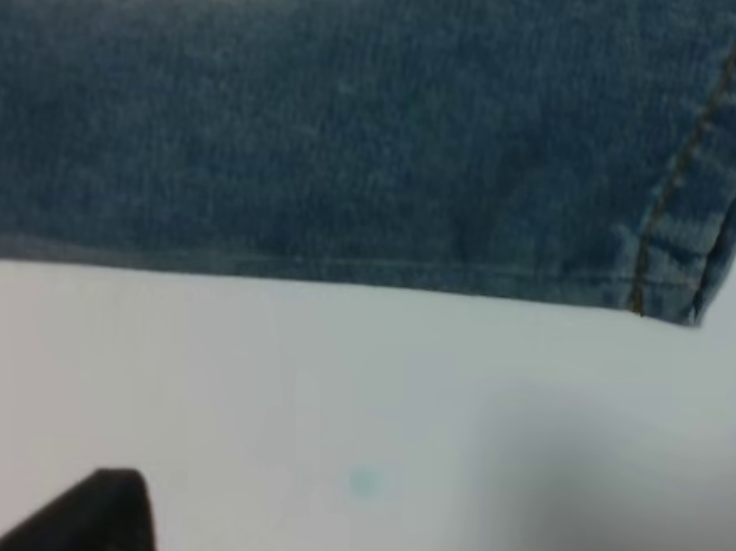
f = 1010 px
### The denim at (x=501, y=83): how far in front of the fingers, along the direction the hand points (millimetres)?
Moving straight along its axis, the tool tip reaches the level of the denim at (x=501, y=83) after 124 millimetres.

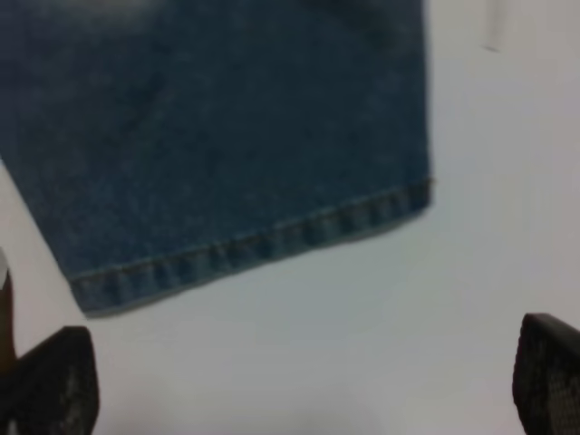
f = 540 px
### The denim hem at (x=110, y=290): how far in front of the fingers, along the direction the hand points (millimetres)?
Moving straight along its axis, the tool tip reaches the level of the denim hem at (x=110, y=290) after 121 millimetres.

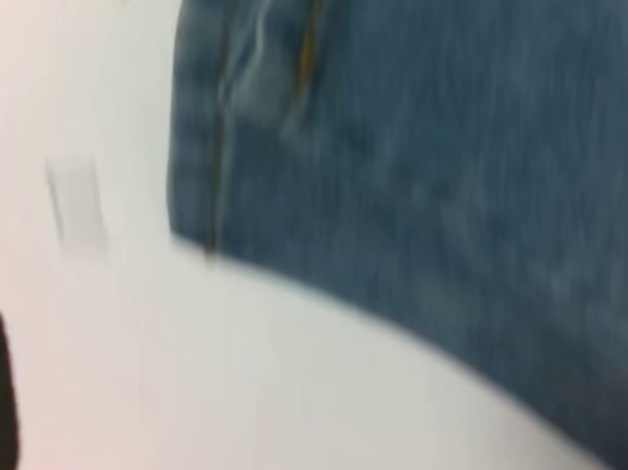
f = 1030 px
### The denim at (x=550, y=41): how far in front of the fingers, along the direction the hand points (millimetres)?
Moving straight along its axis, the tool tip reaches the level of the denim at (x=550, y=41) after 164 millimetres.

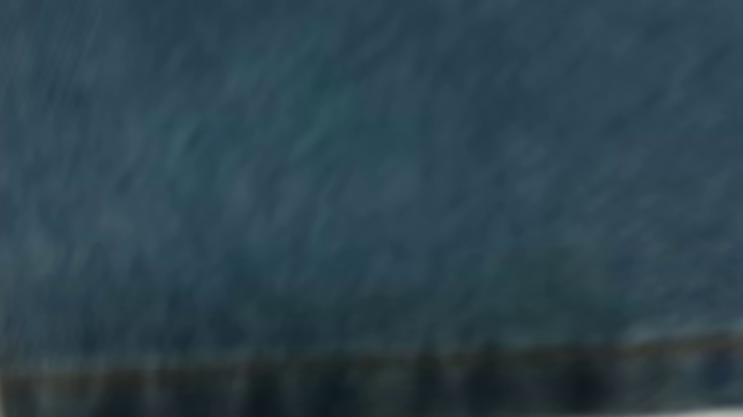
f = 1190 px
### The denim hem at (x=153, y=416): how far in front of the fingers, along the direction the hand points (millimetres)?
Moving straight along its axis, the tool tip reaches the level of the denim hem at (x=153, y=416) after 55 millimetres.

